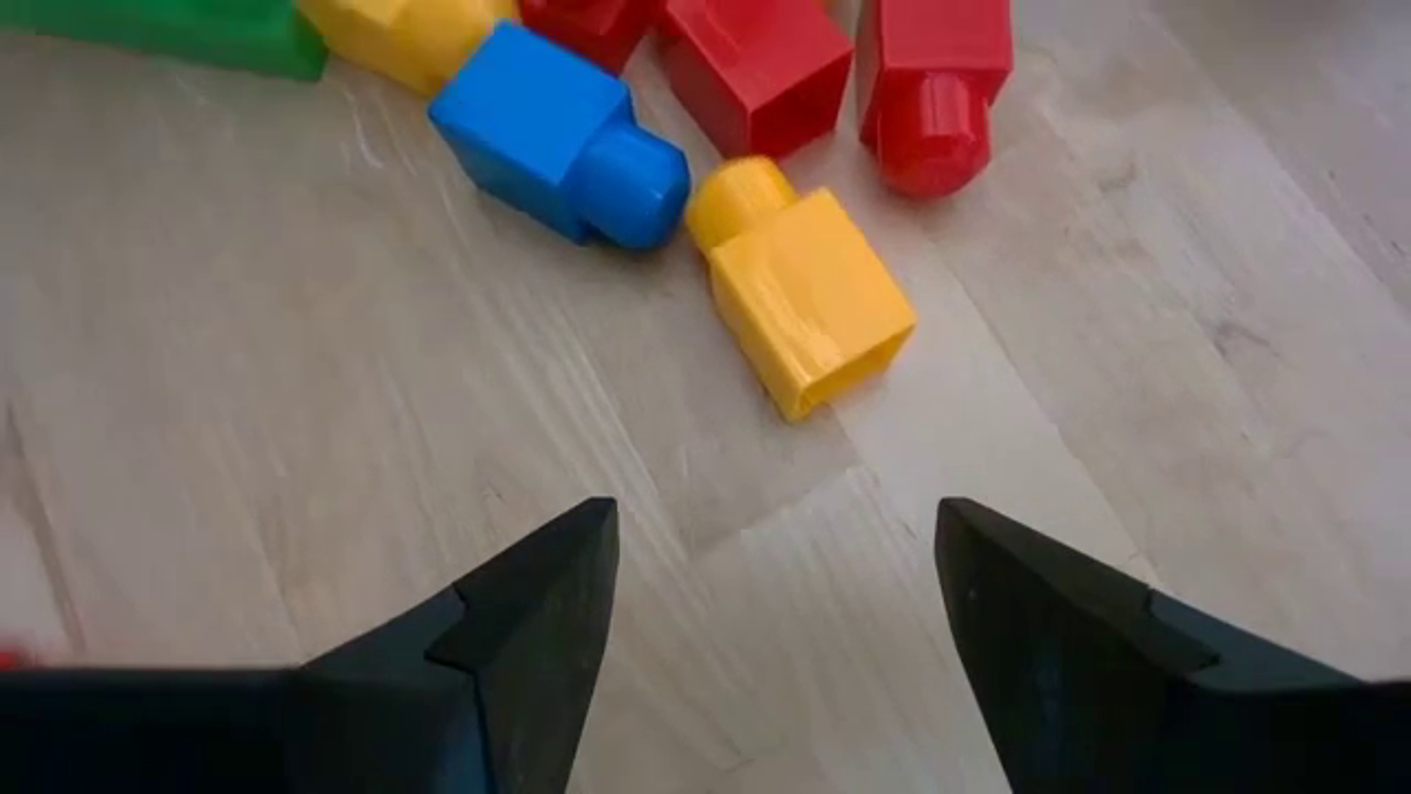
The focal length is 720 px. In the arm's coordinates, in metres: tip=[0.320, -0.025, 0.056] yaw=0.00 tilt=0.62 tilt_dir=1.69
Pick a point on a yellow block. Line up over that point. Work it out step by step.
Yellow block: at (805, 287)
Where the gripper would land: (777, 547)
Offset right in the picture ≈ 0.007 m
Offset up in the picture ≈ 0.054 m
Picture right, in the arm's axes = (cos(yaw), sin(yaw)) = (cos(0.00), sin(0.00)) = (1.000, 0.000)
Picture up, in the arm's axes = (-sin(yaw), cos(yaw)) = (0.000, 1.000)
Move = offset right × picture right + offset up × picture up = 0.007 × (1.000, 0.000) + 0.054 × (0.000, 1.000) = (0.007, 0.054) m
Target = tip + move = (0.320, -0.025) + (0.007, 0.054) = (0.327, 0.029) m
Length of the move = √(0.007² + 0.054²) = 0.054 m
Lined up already (within 0.02 m)? 0.054 ≥ 0.02, so no
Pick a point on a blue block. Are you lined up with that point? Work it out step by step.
Blue block: at (552, 144)
Where the gripper would land: (777, 547)
Offset right in the picture ≈ -0.050 m
Offset up in the picture ≈ 0.090 m
Picture right, in the arm's axes = (cos(yaw), sin(yaw)) = (cos(0.00), sin(0.00)) = (1.000, 0.000)
Picture up, in the arm's axes = (-sin(yaw), cos(yaw)) = (0.000, 1.000)
Move = offset right × picture right + offset up × picture up = -0.050 × (1.000, 0.000) + 0.090 × (0.000, 1.000) = (-0.050, 0.090) m
Target = tip + move = (0.320, -0.025) + (-0.050, 0.090) = (0.270, 0.065) m
Length of the move = √((-0.050)² + 0.090²) = 0.103 m
Lined up (within 0.02 m)? 0.103 ≥ 0.02, so no
